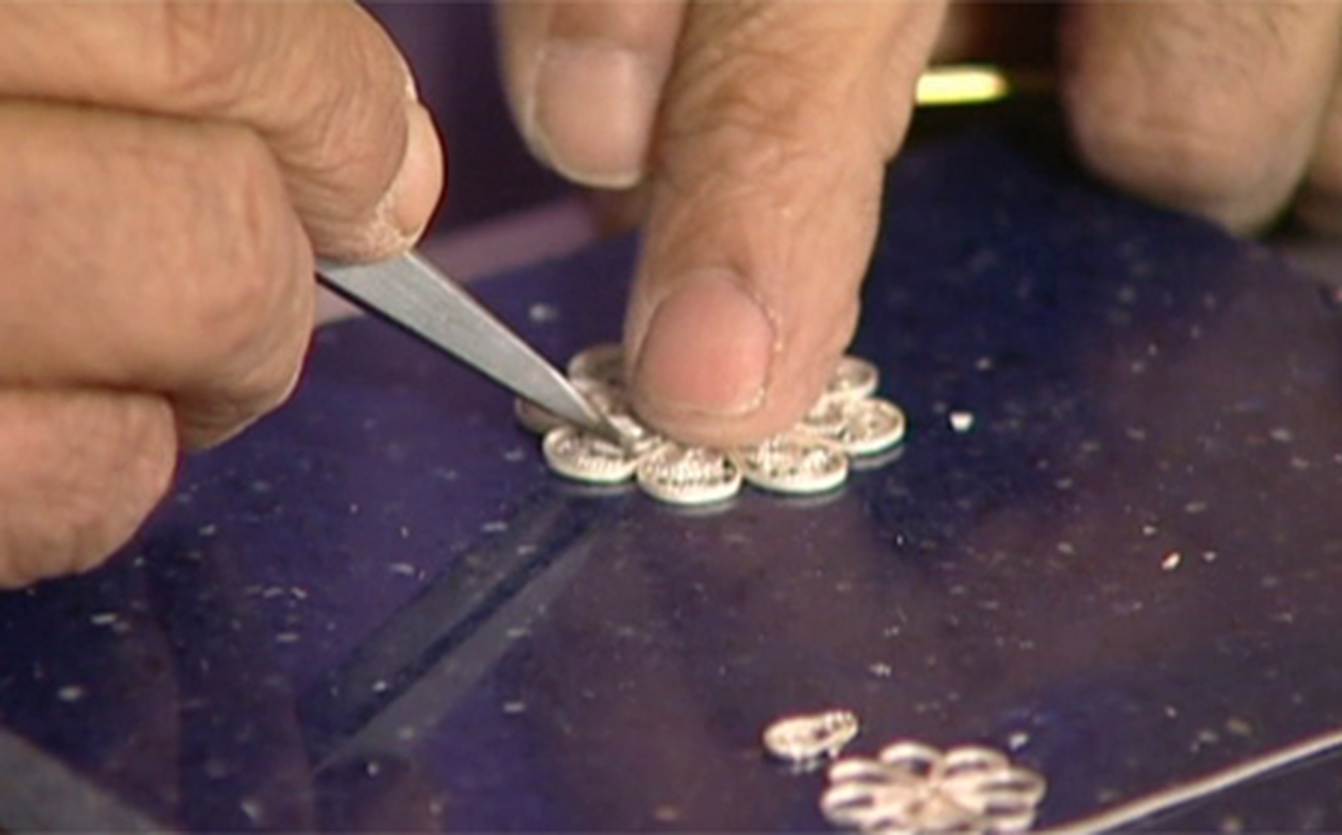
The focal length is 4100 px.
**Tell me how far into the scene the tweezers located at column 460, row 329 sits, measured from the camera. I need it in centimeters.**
30.6

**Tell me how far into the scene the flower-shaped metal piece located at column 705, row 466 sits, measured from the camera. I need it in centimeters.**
30.9

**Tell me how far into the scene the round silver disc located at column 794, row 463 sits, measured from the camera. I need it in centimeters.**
30.9

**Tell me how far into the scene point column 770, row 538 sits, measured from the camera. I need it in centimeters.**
30.0

